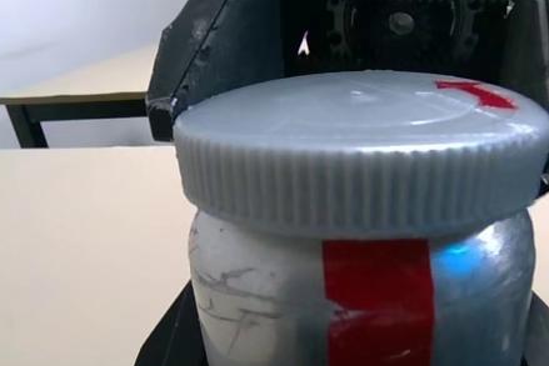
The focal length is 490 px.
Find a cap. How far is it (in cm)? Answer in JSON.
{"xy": [344, 154], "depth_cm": 5.7}
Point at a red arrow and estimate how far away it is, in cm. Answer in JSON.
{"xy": [492, 100], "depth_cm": 7.4}
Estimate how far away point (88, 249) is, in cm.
45.1
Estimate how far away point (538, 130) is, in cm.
6.3
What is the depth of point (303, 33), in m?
0.14
